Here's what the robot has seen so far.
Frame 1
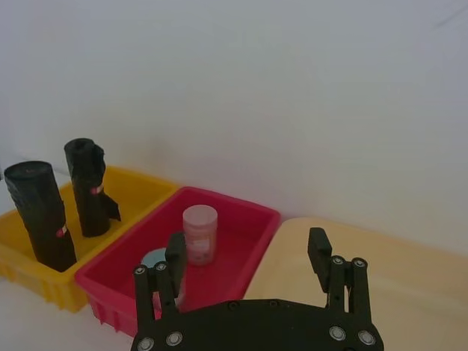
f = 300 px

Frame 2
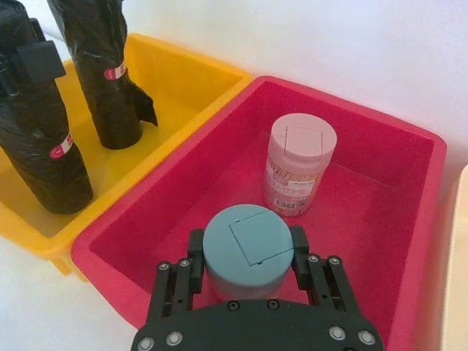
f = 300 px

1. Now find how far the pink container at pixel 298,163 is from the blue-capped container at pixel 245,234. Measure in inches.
approximately 3.1in
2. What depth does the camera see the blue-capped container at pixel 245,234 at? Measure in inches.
approximately 6.2in
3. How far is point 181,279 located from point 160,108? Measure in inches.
approximately 10.8in
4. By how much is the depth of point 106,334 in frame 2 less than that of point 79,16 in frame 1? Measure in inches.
10.8in
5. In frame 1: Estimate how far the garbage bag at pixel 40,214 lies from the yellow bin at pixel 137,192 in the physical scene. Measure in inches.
approximately 8.0in
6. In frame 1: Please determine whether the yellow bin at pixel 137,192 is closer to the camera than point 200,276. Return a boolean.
false
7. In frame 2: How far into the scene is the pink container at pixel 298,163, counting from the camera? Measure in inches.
approximately 8.4in
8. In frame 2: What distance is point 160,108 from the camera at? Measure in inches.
approximately 14.3in
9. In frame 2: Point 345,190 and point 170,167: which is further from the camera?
point 345,190
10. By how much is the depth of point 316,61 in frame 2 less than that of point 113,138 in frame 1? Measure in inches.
11.3in
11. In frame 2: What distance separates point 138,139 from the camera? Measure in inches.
approximately 12.8in
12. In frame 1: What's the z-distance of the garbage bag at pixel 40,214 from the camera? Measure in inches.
approximately 14.0in
